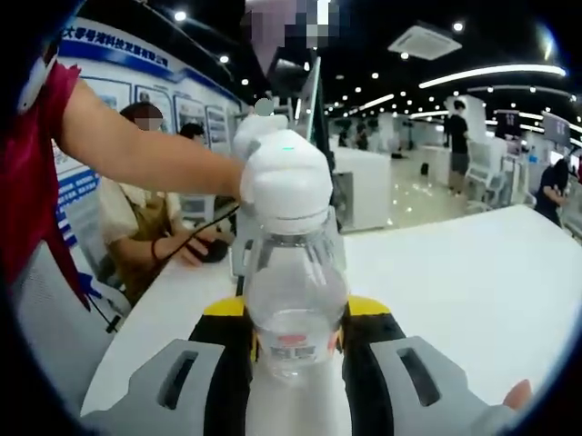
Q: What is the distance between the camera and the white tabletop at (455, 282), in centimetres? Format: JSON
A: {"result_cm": 19.9}
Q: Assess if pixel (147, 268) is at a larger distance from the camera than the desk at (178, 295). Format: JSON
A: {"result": true}
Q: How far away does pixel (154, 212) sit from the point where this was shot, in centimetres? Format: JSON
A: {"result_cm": 57.3}
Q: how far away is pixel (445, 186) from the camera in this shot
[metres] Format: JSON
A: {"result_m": 2.991}
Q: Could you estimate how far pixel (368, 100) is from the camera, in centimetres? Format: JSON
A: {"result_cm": 393.5}
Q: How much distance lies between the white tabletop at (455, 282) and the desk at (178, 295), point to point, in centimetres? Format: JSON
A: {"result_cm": 42.6}
